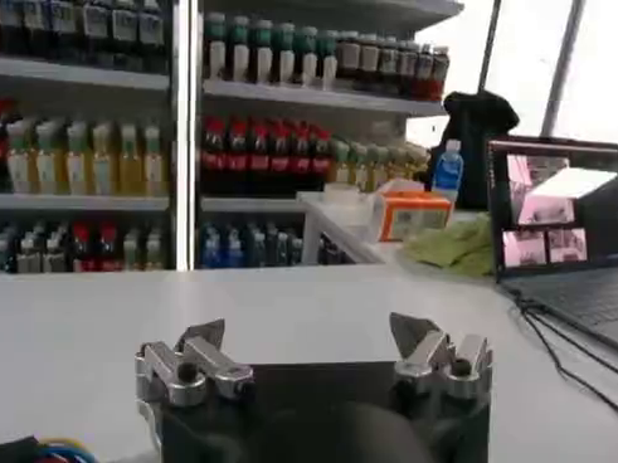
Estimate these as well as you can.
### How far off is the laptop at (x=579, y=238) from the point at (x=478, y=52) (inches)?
~62 inches

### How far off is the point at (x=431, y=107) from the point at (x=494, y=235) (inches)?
~37 inches

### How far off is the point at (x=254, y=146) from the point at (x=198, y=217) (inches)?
~12 inches

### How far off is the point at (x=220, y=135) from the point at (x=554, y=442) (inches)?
~47 inches

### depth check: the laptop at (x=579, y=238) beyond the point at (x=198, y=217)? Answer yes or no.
no

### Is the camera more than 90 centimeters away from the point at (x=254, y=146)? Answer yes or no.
yes

